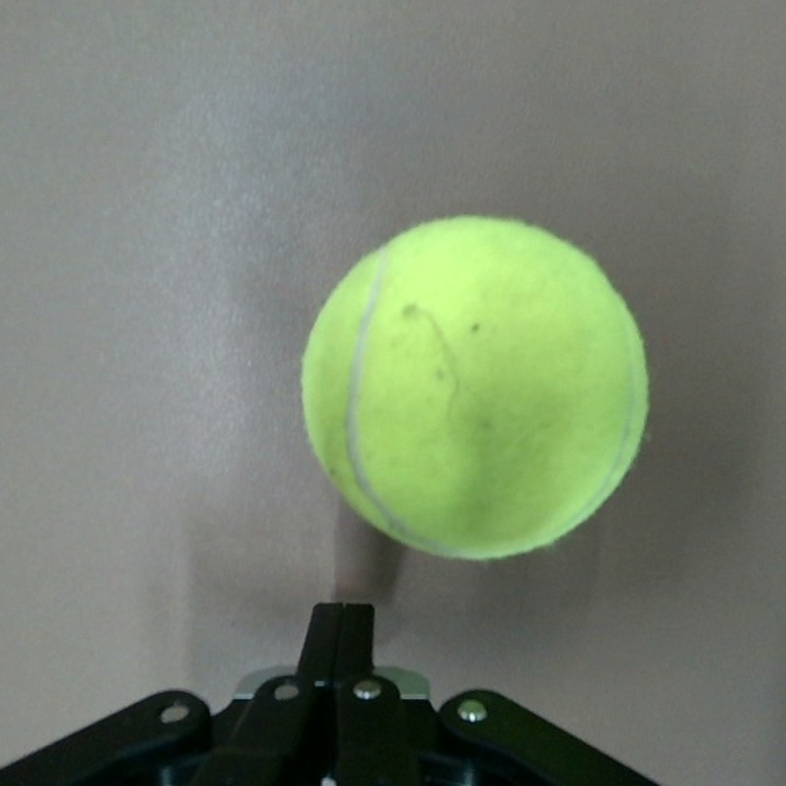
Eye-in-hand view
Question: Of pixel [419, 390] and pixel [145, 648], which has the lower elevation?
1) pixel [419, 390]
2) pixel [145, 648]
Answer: 2

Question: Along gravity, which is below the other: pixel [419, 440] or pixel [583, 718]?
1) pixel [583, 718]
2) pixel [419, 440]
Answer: 1

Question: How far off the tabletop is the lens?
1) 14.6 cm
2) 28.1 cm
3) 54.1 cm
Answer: 1

